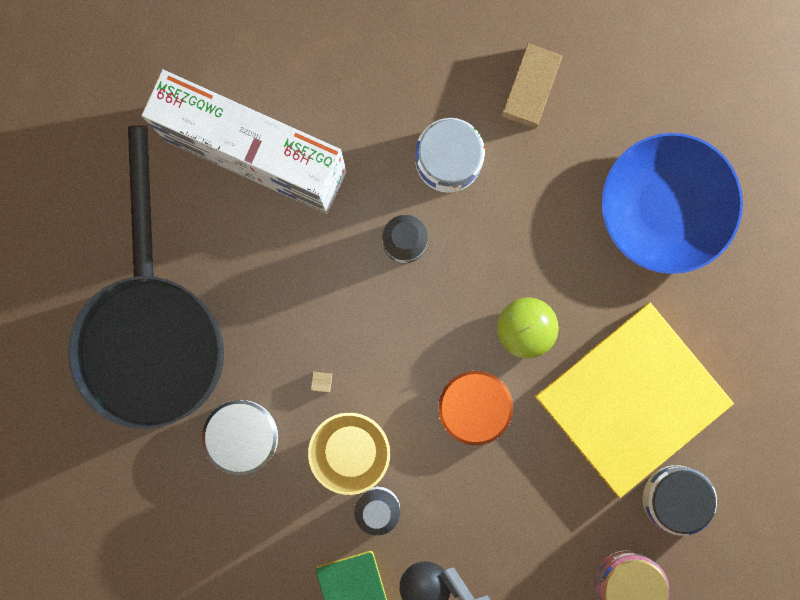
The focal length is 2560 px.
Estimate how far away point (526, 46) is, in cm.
293.0
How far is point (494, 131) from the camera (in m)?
2.945
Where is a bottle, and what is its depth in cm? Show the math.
Location: (404, 239)
Edges: (405, 215), (405, 263)
Span in pixels = 263 - 215 = 48 px
Actual span ≈ 5.4 cm
Distance = focal length × actual span / span in pixels = 2560 × 5.4 / 48 = 288.0 cm
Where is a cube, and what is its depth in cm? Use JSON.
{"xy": [321, 382], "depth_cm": 291.3}
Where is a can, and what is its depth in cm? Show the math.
Location: (239, 437)
Edges: (202, 437), (277, 437)
Span in pixels = 277 - 202 = 75 px
Actual span ≈ 8.5 cm
Distance = focal length × actual span / span in pixels = 2560 × 8.5 / 75 = 290.1 cm
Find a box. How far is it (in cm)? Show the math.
Location: (532, 85)
Edges: (519, 122), (545, 49)
Span in pixels = √((545 - 519)² + (122 - 49)²) = 77 px
Actual span ≈ 8.9 cm
Distance = focal length × actual span / span in pixels = 2560 × 8.9 / 77 = 295.9 cm
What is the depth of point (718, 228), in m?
2.921
